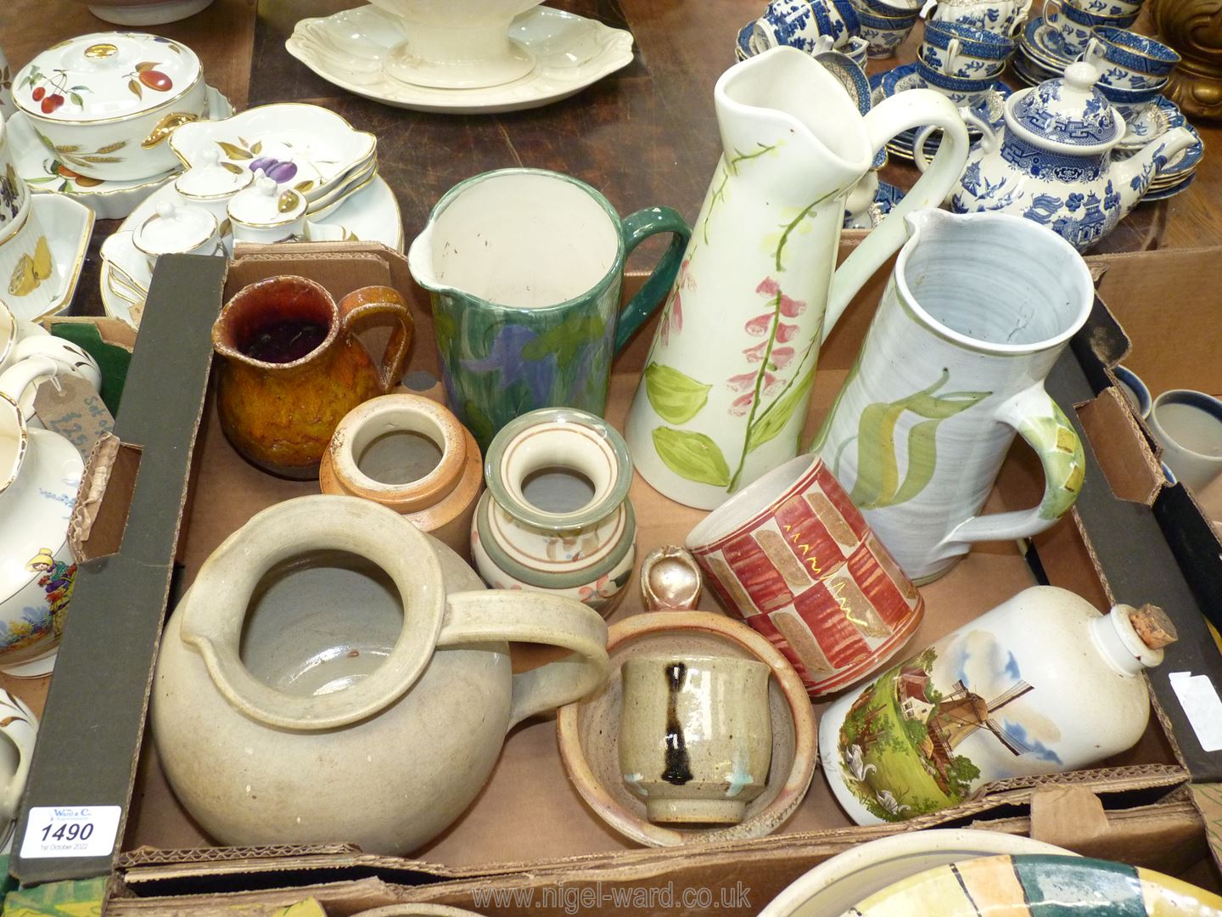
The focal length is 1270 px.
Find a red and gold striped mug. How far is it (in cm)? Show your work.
Pixel: (809, 575)
Opposite edges: (736, 497), (885, 661)
Span in pixels = √((885 − 736)² + (661 − 497)²) = 222 px
Physical span ≈ 12.7 cm
Depth = focal length × physical span / span in pixels = 1270 × 12.7 / 222 = 72.7 cm
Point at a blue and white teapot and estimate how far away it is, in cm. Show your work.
Pixel: (1060, 160)
Opposite edges: (918, 163), (1194, 141)
Span in pixels = √((1194 − 918)² + (163 − 141)²) = 277 px
Physical span ≈ 19.5 cm
Depth = focal length × physical span / span in pixels = 1270 × 19.5 / 277 = 89.4 cm
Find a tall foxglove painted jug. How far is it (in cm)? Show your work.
Pixel: (769, 270)
Opposite edges: (674, 497), (846, 91)
Span in pixels = √((846 − 674)² + (497 − 91)²) = 441 px
Physical span ≈ 25.5 cm
Depth = focal length × physical span / span in pixels = 1270 × 25.5 / 441 = 73.4 cm
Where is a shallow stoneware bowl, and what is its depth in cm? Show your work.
Pixel: (602, 728)
Opposite edges: (556, 734), (813, 722)
Span in pixels = √((813 − 556)² + (734 − 722)²) = 257 px
Physical span ≈ 14.9 cm
Depth = focal length × physical span / span in pixels = 1270 × 14.9 / 257 = 73.6 cm
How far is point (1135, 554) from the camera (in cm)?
72.1
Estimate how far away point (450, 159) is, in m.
1.081
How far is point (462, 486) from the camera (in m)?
0.750
